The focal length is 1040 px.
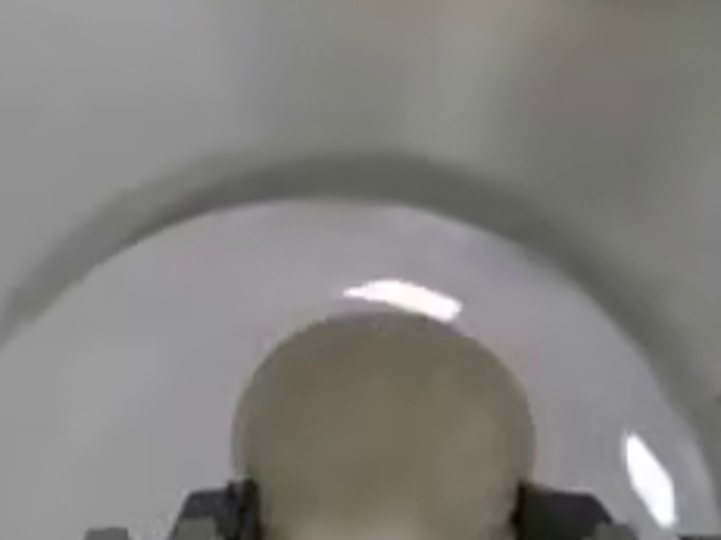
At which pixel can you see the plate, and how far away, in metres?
(95, 379), 0.388 metres

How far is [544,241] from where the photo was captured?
0.420 m

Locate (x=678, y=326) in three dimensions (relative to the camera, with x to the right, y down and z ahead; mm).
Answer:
(129, 23, 423)

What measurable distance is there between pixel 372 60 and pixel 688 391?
185 mm

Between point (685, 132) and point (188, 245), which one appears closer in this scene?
point (188, 245)

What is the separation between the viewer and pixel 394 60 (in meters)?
0.419

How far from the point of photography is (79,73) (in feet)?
1.339

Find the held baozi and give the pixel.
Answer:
(382, 432)

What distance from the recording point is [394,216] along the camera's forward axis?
39.2 centimetres

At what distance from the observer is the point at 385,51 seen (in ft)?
1.373

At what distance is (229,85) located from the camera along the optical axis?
413mm

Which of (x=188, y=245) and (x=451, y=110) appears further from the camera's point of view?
(x=451, y=110)

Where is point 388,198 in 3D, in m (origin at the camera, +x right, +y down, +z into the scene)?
(0.011, -0.029, 0.415)

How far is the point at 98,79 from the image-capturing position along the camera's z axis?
40.9cm

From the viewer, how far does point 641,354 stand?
421mm

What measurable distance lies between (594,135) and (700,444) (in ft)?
0.434

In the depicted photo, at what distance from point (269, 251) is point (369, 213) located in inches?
1.58

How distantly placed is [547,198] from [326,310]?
102mm
